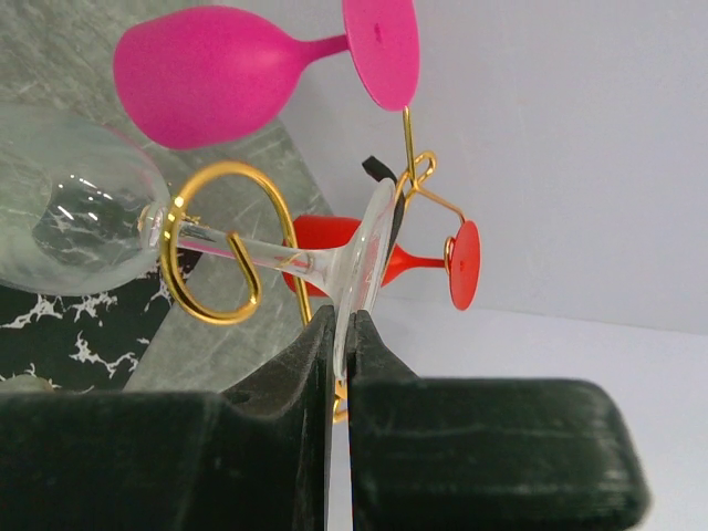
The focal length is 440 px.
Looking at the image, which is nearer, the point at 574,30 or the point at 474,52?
the point at 574,30

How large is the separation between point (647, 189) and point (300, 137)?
0.40 metres

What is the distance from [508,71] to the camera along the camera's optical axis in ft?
1.30

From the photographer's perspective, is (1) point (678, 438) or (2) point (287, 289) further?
(2) point (287, 289)

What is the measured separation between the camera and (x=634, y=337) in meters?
0.54

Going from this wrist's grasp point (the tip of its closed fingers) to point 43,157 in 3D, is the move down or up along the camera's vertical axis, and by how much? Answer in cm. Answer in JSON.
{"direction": "up", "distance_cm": 5.2}

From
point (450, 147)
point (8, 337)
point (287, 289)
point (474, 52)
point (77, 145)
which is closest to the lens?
point (77, 145)

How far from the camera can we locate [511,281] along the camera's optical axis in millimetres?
595

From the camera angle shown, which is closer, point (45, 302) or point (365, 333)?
point (365, 333)

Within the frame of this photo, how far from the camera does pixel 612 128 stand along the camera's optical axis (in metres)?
0.40

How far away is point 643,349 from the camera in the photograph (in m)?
0.53

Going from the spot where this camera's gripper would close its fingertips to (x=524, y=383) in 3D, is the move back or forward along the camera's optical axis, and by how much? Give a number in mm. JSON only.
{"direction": "back", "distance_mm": 114}

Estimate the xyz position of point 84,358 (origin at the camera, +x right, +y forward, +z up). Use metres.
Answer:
(-0.230, 0.357, -0.080)

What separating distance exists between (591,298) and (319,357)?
548 millimetres

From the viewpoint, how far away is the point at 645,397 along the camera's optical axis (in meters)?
0.49

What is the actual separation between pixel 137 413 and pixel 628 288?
59.0 cm

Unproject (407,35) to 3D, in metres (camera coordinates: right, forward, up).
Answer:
(0.024, 0.230, 0.120)

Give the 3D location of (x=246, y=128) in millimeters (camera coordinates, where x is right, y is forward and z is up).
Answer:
(-74, 275, 84)

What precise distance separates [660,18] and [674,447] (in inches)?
16.21

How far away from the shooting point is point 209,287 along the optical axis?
48.3 cm

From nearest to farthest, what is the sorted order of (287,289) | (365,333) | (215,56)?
(365,333) → (215,56) → (287,289)

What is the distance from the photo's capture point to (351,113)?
509mm

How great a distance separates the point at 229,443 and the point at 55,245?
0.476ft

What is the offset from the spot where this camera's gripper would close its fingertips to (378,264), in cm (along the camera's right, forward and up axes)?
(0.9, 1.4, 1.6)

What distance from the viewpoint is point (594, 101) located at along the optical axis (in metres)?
0.38

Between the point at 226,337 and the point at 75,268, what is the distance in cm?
37.1

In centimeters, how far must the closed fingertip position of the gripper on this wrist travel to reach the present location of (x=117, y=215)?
8.8
